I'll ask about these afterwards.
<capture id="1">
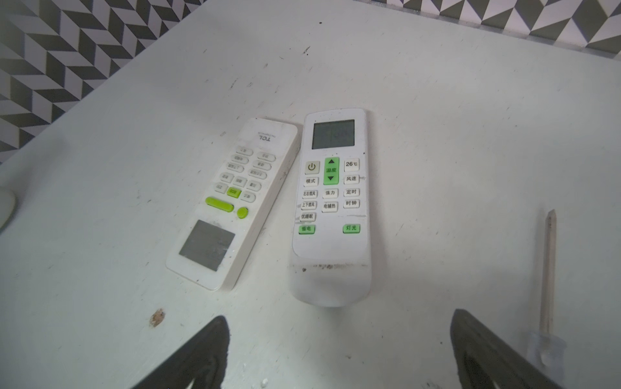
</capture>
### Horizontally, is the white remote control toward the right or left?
left

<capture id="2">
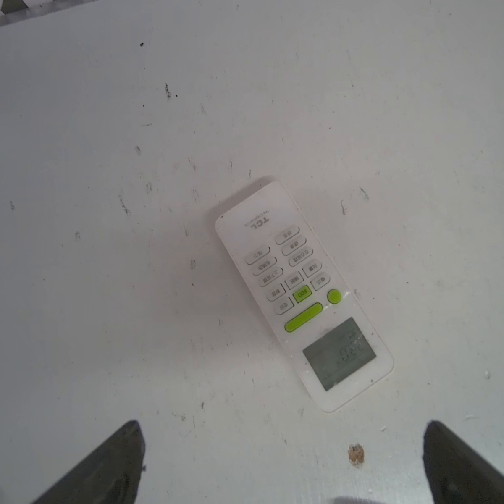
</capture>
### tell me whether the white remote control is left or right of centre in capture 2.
right

